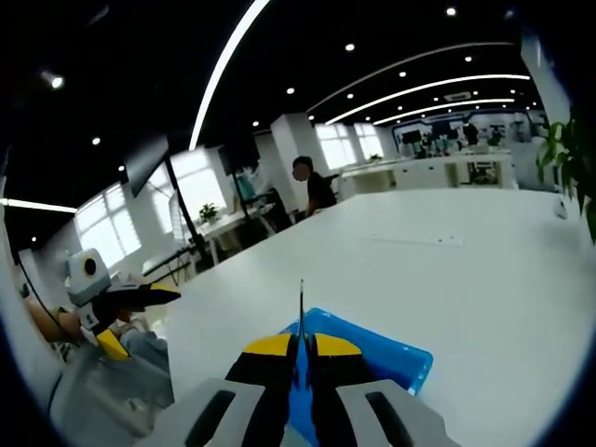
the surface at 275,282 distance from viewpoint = 0.46 m
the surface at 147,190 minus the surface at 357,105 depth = -0.95 m
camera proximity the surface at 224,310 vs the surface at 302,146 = the surface at 224,310
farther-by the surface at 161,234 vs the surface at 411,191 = 2.48 m
